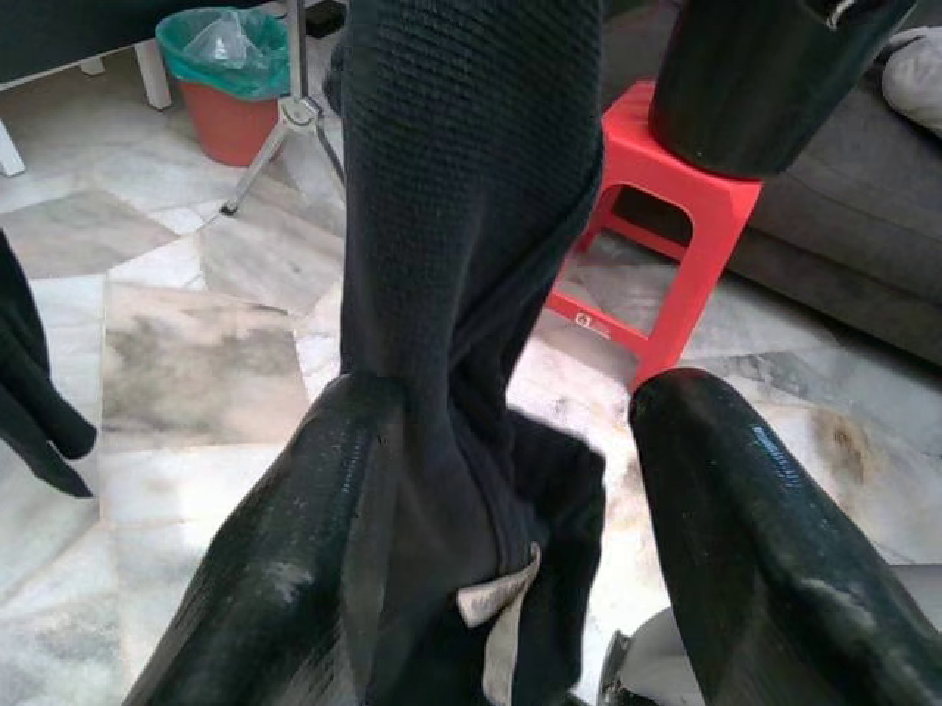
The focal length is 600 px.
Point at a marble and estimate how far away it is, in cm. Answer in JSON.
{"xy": [200, 364], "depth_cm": 101.4}
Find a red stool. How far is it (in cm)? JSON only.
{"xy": [717, 205], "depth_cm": 89.0}
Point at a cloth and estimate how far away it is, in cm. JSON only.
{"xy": [473, 133], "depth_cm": 7.5}
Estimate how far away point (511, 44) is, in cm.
7.0
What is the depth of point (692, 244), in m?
0.941
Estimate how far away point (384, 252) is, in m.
0.084
